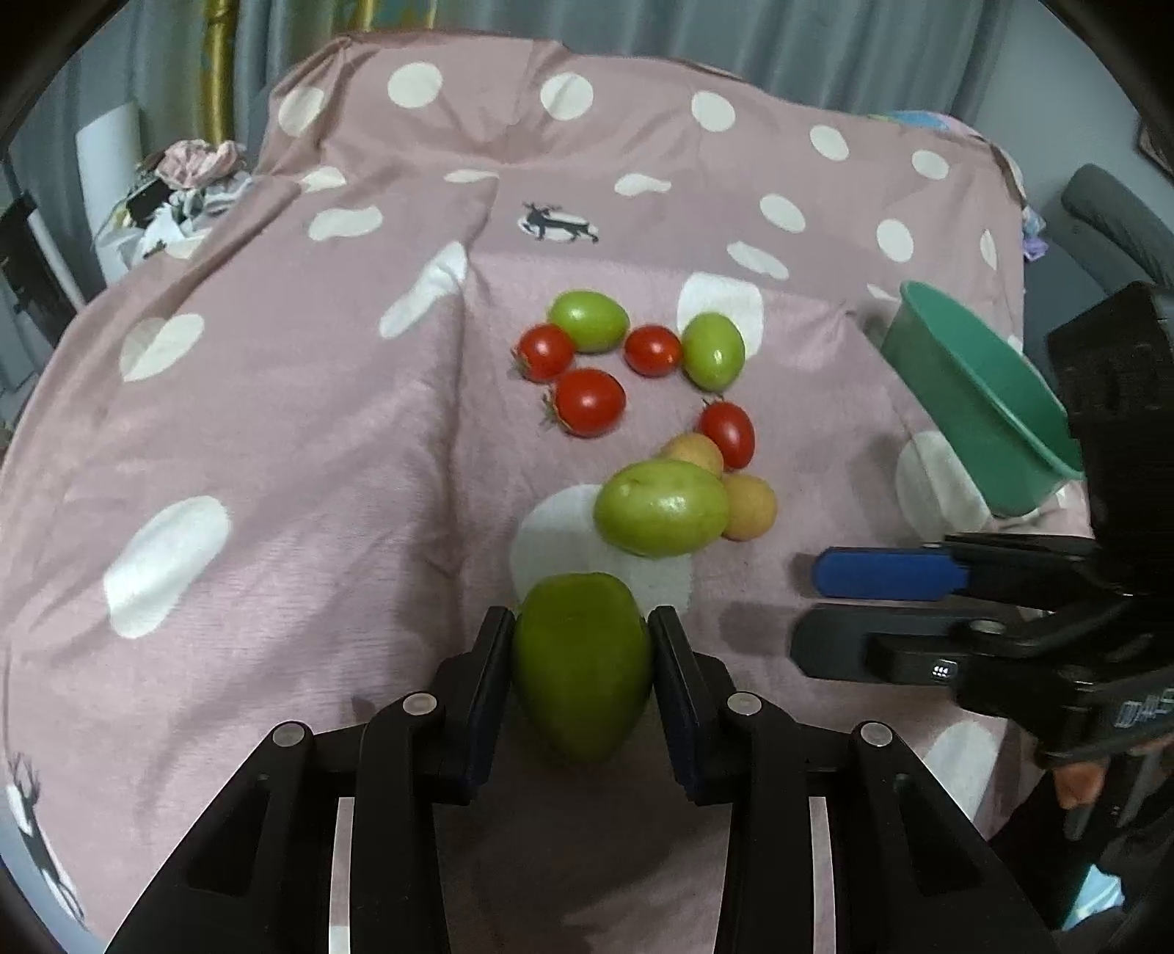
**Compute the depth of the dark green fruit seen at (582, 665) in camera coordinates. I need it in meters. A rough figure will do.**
0.09 meters

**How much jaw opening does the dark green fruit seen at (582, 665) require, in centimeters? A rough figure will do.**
3 centimeters

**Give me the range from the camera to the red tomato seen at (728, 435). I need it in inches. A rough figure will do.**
7 inches

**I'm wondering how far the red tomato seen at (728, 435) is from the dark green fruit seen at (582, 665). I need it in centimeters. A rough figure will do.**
13 centimeters

